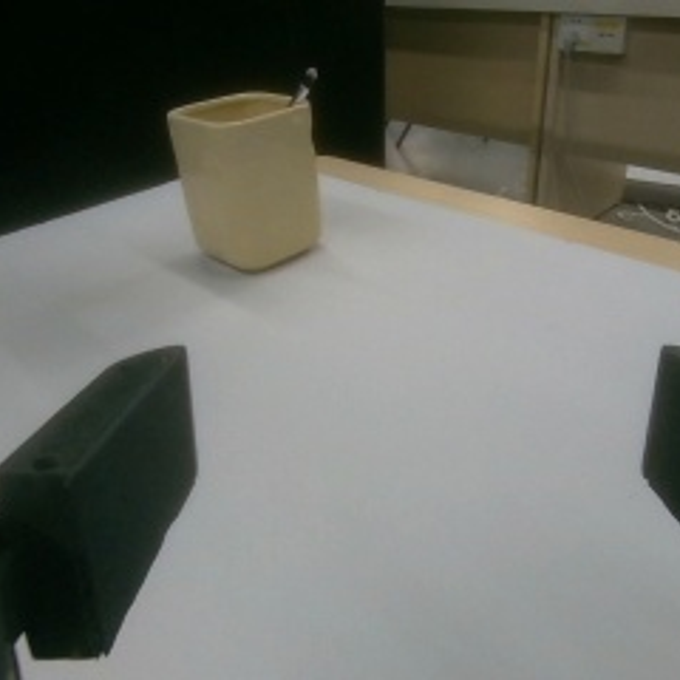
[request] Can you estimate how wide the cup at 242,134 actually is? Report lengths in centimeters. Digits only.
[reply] 9.5
